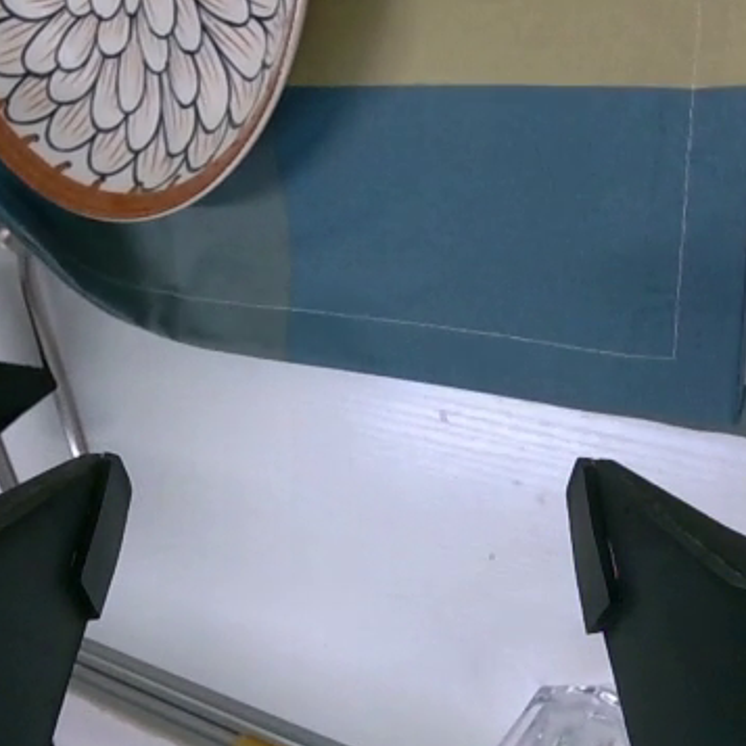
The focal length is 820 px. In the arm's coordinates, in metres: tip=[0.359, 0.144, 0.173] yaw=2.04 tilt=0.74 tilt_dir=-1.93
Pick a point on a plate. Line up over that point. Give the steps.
Plate: pixel (113, 15)
Spot straight below the gripper: (603, 291)
Gap right in the picture ≈ -0.208 m
Gap up in the picture ≈ 0.090 m
Picture right, in the arm's axes = (cos(yaw), sin(yaw)) = (cos(2.04), sin(2.04)) = (-0.452, 0.892)
Picture up, in the arm's axes = (-sin(yaw), cos(yaw)) = (-0.892, -0.452)
Move = gap right · picture right + gap up · picture up = -0.208 · (-0.452, 0.892) + 0.090 · (-0.892, -0.452) = (0.014, -0.226) m
Target = tip + move = (0.359, 0.144) + (0.014, -0.226) = (0.373, -0.082) m
Length of the move = √(0.014² + (-0.226)²) = 0.226 m
Already lined up (within 0.02 m)? 0.226 ≥ 0.02, so no
